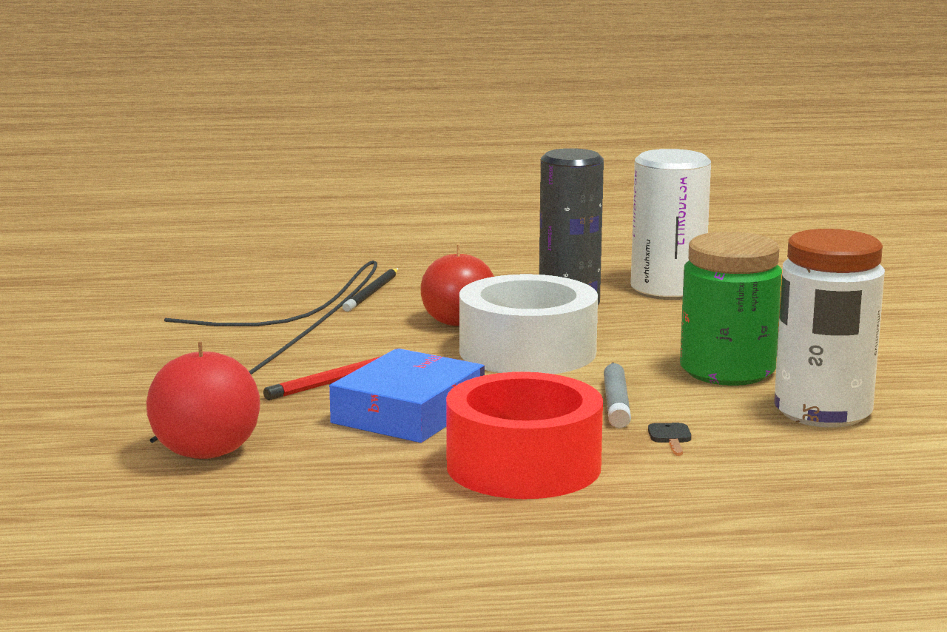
Question: Give an estimate of the distance between the surface at (x=670, y=33) and the key at (x=670, y=434). In m, please.
Answer: 1.93 m

Question: Estimate the distance from the camera to the key at (x=670, y=434). In m, please.
Answer: 1.11 m

Question: What's the camera depth reading for the box at (x=399, y=394) in m?
Answer: 1.11 m

Question: Am I right that the surface at (x=14, y=3) is closer to the camera than the surface at (x=726, y=354), or not?
Answer: No

